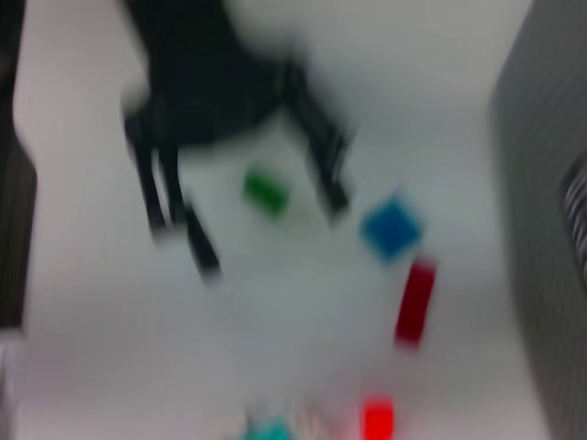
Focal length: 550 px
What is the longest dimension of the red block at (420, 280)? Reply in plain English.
The true length of the red block at (420, 280), not its pixel size, is 5.2 cm.
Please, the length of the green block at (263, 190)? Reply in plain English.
The maximum extent of the green block at (263, 190) is roughly 3.4 cm.
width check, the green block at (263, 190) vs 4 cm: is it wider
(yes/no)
no
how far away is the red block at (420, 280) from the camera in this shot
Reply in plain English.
The estimated depth of the red block at (420, 280) from the camera is 35.1 cm.
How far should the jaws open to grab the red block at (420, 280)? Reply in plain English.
Edge to edge, the red block at (420, 280) spans 1.5 cm.
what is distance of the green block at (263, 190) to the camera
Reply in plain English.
The green block at (263, 190) appears at a camera distance of 37.7 cm.
